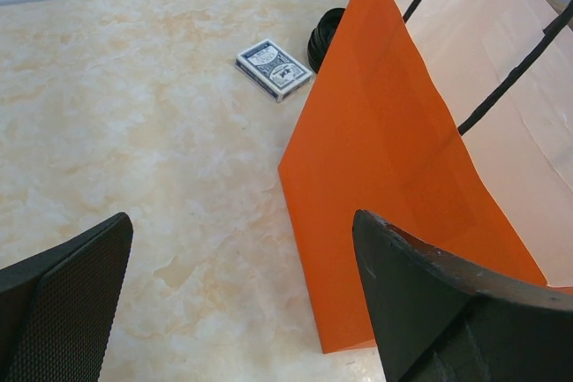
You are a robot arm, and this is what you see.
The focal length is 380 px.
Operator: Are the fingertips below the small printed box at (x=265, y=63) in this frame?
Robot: yes
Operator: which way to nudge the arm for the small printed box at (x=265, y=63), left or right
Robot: right
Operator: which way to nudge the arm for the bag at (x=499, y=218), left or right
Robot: right
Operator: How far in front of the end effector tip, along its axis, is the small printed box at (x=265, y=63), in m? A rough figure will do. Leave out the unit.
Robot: 0.37
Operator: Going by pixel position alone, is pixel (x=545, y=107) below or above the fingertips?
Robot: above
